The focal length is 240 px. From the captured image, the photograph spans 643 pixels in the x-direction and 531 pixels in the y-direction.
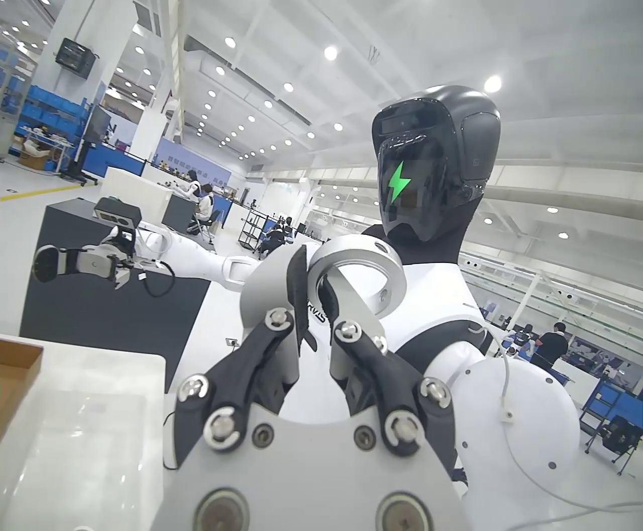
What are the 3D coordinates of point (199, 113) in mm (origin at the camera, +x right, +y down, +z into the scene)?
(-3504, -4790, 7190)

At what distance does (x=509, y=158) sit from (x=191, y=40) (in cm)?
827.1

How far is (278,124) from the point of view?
7.550 meters

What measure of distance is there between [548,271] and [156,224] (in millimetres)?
9284

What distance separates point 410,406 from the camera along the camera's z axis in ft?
0.213

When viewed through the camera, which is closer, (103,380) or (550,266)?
(103,380)

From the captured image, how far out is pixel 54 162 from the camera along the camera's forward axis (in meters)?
4.475

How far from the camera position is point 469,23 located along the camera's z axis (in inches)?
126.25

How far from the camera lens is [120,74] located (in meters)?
5.763

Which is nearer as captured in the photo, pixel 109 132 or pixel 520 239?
pixel 109 132

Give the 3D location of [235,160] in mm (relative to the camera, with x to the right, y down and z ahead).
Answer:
(-2504, -3493, 7648)

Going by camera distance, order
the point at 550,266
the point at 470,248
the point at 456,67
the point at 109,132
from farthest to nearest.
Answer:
1. the point at 470,248
2. the point at 550,266
3. the point at 109,132
4. the point at 456,67

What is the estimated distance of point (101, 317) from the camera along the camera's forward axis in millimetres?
1132

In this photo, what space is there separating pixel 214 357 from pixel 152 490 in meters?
1.677

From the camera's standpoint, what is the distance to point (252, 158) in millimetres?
7858

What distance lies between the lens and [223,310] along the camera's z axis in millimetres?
2902

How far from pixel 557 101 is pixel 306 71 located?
4901 millimetres

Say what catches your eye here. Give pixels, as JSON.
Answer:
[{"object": "large silver collar ring", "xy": [370, 272]}]
